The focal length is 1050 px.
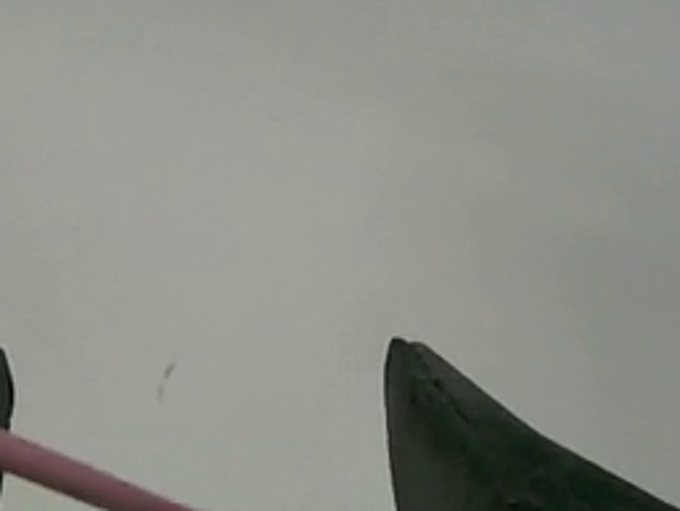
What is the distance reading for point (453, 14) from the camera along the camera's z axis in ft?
1.138

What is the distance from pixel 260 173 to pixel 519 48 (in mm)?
97

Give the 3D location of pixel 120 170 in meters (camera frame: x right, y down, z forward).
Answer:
(-0.086, -0.033, 0.401)

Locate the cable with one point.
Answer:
(96,480)

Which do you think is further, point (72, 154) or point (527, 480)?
point (72, 154)

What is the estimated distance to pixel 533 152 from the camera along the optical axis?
1.028ft

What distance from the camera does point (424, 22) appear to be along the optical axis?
0.352 m

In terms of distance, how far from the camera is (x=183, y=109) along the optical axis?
1.295 feet

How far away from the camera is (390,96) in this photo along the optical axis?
34.7cm

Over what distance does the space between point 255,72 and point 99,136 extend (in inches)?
2.99

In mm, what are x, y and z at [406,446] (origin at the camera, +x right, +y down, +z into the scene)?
(8, 24, 136)

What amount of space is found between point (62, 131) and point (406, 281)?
185 mm

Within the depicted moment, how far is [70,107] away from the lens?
0.431 meters

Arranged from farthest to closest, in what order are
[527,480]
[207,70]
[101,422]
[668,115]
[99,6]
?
[99,6]
[207,70]
[101,422]
[668,115]
[527,480]

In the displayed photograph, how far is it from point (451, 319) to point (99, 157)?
174 mm

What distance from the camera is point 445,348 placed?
30.4 centimetres

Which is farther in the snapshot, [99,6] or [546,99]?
[99,6]

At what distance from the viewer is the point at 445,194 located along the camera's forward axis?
1.058 ft
